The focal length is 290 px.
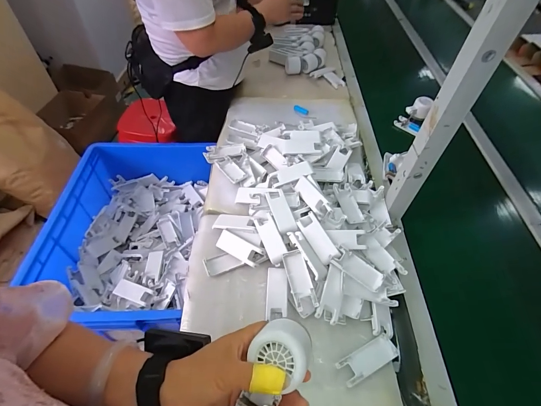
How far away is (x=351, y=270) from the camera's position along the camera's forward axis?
1.745ft

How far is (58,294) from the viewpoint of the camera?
315mm

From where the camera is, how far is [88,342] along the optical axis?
0.311 m

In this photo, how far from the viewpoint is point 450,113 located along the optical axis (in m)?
0.460

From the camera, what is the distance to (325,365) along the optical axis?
18.57 inches

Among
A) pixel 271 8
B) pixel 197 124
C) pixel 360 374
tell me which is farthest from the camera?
pixel 197 124

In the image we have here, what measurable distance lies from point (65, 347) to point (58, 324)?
2.5 centimetres

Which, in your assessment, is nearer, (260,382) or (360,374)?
(260,382)

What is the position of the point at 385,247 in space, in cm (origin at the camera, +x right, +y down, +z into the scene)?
(23.3, 9.1, 59.0)

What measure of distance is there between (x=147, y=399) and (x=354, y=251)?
40.3cm

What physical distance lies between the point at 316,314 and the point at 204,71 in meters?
0.697

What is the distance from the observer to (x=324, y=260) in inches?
21.73

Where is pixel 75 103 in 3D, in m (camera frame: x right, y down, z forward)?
(-1.109, -0.568, 1.658)

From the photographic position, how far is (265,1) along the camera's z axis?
80.1 centimetres

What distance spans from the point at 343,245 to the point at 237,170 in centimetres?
32.1

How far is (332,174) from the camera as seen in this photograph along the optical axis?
0.686 metres

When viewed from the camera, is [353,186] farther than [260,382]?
Yes

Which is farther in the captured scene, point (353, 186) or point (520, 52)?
point (520, 52)

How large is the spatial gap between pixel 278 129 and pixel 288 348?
0.615 m

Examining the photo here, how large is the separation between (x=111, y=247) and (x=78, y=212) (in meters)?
0.125

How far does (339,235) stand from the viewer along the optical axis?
564mm

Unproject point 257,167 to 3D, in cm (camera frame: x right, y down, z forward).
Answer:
(-3.1, -8.7, 71.6)

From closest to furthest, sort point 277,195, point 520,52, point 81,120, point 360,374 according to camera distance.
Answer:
point 360,374 → point 277,195 → point 520,52 → point 81,120
